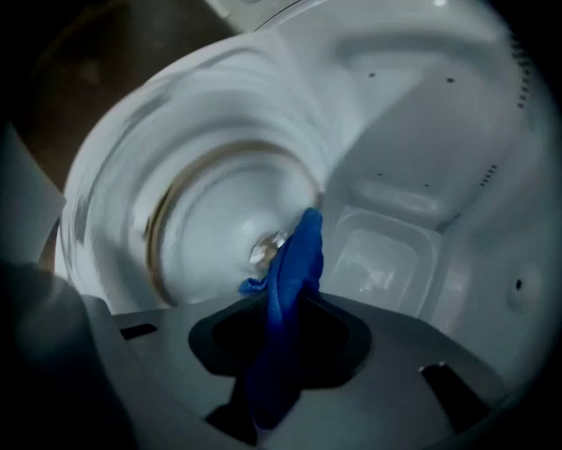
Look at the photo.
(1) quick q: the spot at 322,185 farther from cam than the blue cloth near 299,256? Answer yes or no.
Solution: Yes.
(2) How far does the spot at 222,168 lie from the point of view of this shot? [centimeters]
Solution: 6.9
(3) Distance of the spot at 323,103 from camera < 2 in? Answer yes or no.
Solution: No.
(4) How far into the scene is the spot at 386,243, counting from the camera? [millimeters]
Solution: 188
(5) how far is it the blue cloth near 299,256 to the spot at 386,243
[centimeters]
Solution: 17.8
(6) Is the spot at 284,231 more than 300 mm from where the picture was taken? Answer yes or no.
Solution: No.
